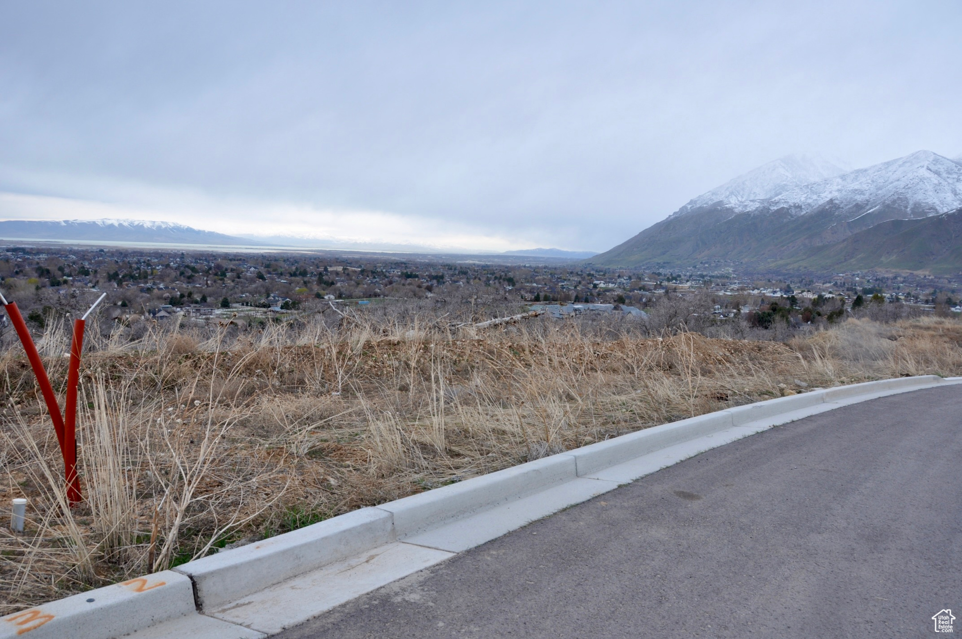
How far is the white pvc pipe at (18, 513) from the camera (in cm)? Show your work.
Edges: (20, 498), (16, 531)
Real span ~ 18.9 cm
Span in pixels = sqrt((20 - 16)**2 + (531 - 498)**2) = 33 px
Focal length ~ 680 px
Depth = focal length * real span / span in pixels = 680 * 18.9 / 33 = 389.5 cm
